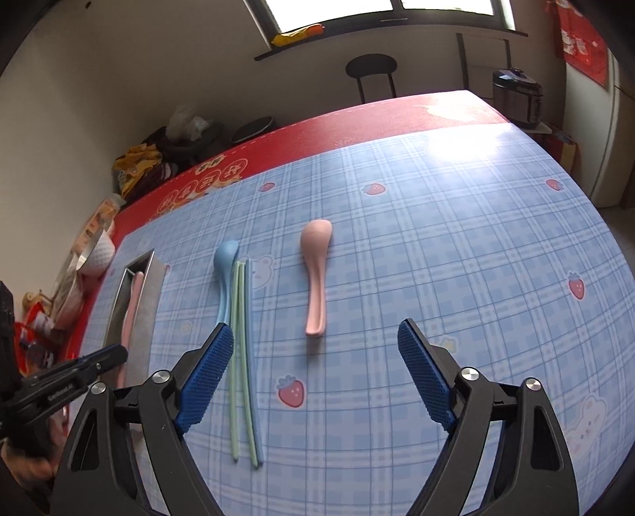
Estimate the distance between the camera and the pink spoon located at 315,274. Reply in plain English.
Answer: The pink spoon located at 315,274 lies at roughly 24.2 centimetres from the camera.
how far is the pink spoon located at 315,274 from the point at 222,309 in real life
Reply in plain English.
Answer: The segment joining the point at 222,309 and the pink spoon located at 315,274 has a length of 11.8 centimetres.
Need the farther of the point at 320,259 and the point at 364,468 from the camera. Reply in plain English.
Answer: Between the point at 320,259 and the point at 364,468, the greater distance from the camera belongs to the point at 320,259.
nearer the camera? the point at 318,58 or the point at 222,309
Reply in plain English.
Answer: Of the point at 318,58 and the point at 222,309, the one in front from the camera's view is the point at 222,309.
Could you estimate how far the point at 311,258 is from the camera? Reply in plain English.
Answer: The estimated depth of the point at 311,258 from the camera is 25.0 centimetres.
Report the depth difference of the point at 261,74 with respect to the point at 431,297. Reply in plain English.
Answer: The extra depth of the point at 261,74 over the point at 431,297 is 73.5 centimetres.
